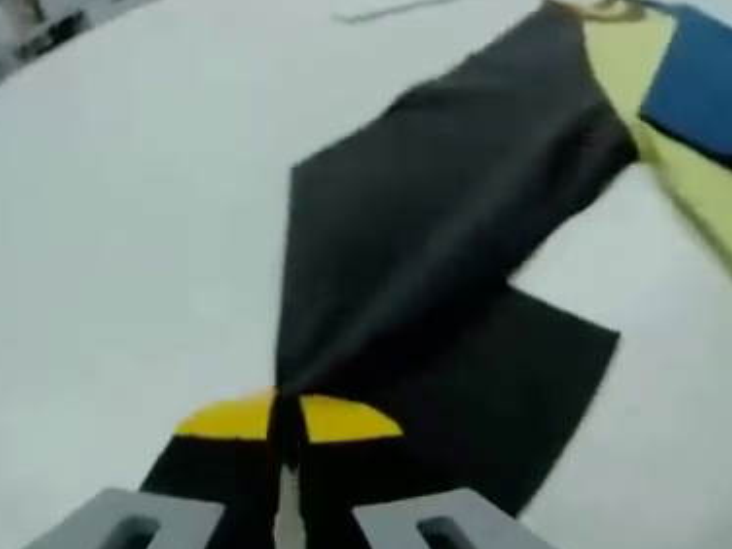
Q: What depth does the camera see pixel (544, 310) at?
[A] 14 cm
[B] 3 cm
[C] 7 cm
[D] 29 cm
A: A
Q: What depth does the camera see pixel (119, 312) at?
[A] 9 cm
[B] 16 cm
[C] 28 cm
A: B
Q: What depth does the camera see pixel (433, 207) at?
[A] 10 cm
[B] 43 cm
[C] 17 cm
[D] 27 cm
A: C
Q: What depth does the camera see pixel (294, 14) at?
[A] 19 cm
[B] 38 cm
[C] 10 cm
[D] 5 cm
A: B
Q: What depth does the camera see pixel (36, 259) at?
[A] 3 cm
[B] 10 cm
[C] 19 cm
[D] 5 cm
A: C
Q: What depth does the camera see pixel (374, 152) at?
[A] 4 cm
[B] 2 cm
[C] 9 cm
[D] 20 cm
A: D
